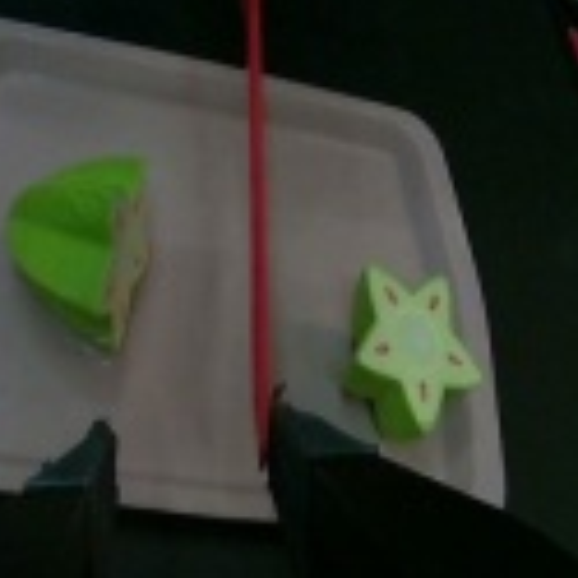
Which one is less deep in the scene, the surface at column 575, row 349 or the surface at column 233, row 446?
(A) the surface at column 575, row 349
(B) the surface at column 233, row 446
(B) the surface at column 233, row 446
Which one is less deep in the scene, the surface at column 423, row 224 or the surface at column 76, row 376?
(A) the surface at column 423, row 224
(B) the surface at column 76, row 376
(B) the surface at column 76, row 376
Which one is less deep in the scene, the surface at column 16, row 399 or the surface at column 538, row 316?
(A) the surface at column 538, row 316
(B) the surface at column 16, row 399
(B) the surface at column 16, row 399
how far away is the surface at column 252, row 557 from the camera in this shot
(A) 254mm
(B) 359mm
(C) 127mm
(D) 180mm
(A) 254mm
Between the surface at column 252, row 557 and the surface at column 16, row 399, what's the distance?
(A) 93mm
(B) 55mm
(A) 93mm
